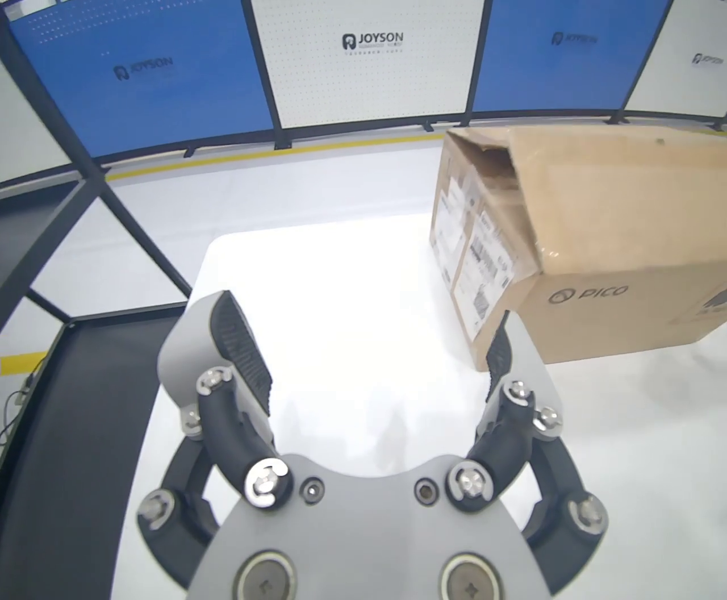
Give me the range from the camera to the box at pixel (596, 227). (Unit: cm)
Roughly 19.0 cm.
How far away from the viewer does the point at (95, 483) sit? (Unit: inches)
The camera is 17.9 in from the point at (95, 483).
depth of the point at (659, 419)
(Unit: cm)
Its depth is about 26.2 cm.
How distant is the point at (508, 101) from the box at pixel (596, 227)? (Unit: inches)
About 102.4 in.
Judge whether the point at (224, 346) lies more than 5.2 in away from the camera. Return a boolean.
False
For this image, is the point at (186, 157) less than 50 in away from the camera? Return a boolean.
False
